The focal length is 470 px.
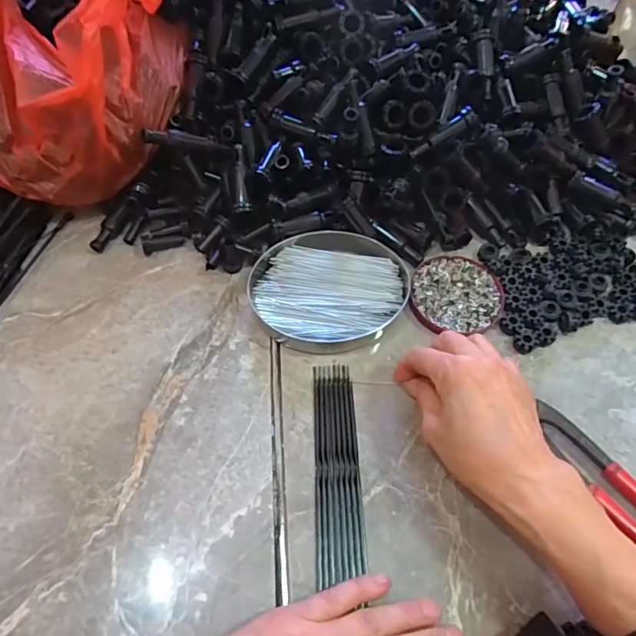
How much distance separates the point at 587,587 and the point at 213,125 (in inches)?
18.07

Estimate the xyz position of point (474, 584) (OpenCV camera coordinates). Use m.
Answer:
(0.105, 0.178, 0.317)

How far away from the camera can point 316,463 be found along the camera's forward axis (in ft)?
1.162

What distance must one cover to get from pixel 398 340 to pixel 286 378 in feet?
0.337

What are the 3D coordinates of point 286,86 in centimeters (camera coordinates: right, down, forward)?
(-3.0, -21.9, 44.7)

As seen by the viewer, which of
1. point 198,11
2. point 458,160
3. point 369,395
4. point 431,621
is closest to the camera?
point 431,621

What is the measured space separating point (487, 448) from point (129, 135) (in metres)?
0.386

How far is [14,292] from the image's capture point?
421 mm

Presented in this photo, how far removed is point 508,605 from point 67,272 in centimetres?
43.9

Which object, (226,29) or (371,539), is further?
(226,29)

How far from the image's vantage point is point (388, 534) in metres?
0.330

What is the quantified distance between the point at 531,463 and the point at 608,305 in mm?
215

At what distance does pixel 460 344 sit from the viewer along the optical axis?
0.341m

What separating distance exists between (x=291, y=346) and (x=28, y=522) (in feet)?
0.740

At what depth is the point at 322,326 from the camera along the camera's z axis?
15.86 inches

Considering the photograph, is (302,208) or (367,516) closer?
(367,516)

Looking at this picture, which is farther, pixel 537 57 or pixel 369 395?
pixel 537 57

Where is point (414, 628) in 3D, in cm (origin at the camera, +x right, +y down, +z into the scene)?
(5.9, 19.0, 29.0)

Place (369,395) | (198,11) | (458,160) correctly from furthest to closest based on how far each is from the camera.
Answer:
(198,11)
(458,160)
(369,395)

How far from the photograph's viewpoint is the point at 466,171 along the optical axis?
1.419ft

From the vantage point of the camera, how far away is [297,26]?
47.0 cm

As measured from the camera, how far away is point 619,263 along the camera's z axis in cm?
43.8

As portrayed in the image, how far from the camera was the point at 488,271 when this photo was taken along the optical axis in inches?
17.12
